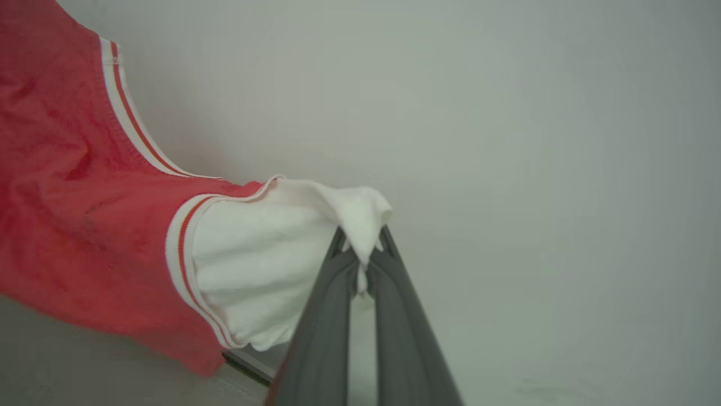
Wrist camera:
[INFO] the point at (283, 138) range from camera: 30.8 cm.
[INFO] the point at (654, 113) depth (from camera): 22.4 cm.
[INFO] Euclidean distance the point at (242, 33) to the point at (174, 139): 16.6 cm.
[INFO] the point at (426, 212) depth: 31.3 cm.
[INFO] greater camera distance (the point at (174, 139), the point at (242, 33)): The point at (174, 139).
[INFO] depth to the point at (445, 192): 29.7 cm.
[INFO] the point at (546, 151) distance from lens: 25.7 cm.
